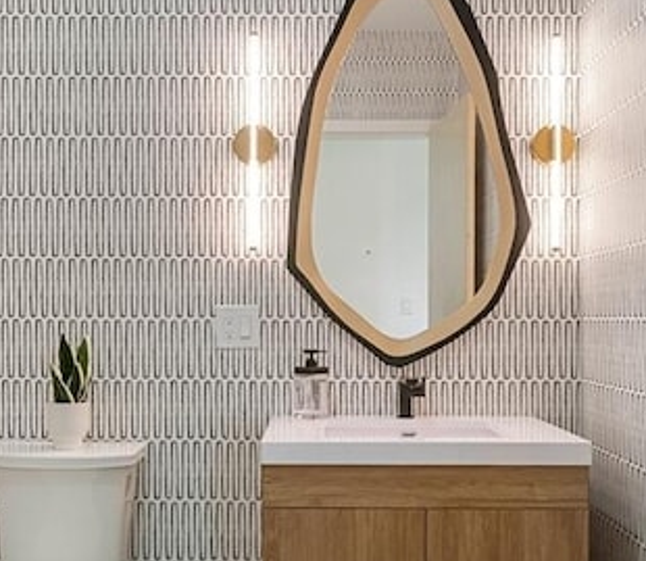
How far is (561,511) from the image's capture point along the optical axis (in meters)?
2.21

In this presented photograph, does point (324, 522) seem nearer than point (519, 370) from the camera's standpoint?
Yes

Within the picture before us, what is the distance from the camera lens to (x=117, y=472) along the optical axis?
2504 mm

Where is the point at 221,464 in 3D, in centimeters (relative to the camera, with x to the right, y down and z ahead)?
(-29, 52, 275)

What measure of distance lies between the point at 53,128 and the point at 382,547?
1475mm

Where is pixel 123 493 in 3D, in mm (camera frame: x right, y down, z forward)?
(-522, 557, 2533)

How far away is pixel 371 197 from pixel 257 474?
0.84m

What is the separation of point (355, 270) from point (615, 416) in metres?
0.79

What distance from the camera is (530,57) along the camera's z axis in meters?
2.81

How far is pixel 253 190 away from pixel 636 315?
1.07m

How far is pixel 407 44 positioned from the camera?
2.77 metres

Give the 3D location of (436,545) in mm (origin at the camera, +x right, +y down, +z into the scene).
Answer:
(255, 596, 2192)

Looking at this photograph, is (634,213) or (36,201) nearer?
(634,213)

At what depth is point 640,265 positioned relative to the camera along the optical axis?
229 cm

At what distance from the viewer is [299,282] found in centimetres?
275

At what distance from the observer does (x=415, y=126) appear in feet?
9.05

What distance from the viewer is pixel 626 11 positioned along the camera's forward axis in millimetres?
2405

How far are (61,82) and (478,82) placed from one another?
117 cm

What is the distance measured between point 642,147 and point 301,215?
928 millimetres

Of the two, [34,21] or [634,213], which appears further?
[34,21]

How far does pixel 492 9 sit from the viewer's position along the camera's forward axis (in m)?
2.81
